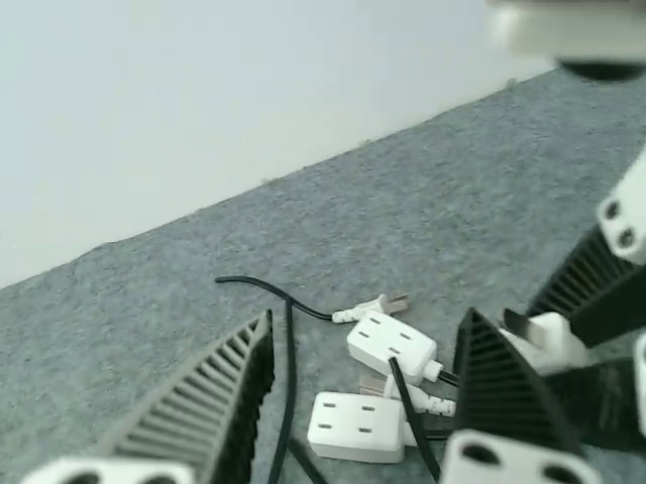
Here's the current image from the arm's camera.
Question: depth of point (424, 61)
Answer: About 472mm

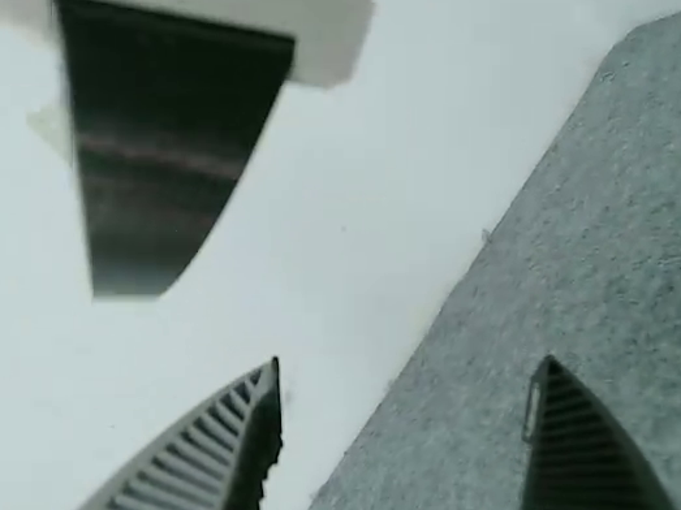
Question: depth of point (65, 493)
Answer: About 431mm

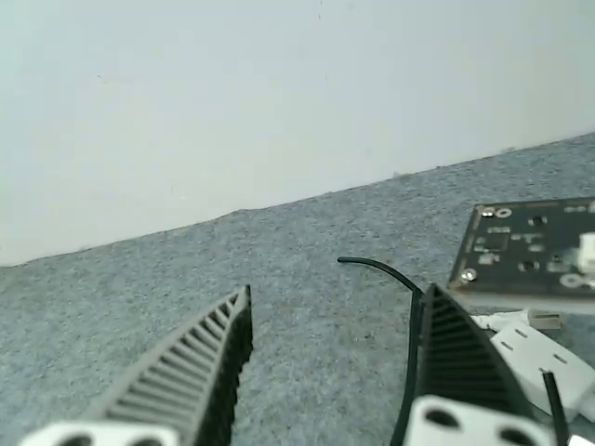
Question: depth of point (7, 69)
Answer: About 398mm

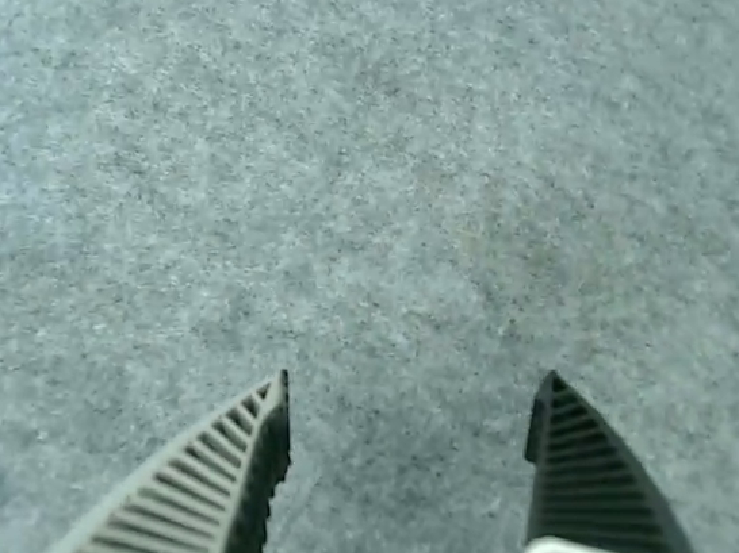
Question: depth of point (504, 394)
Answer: About 187mm

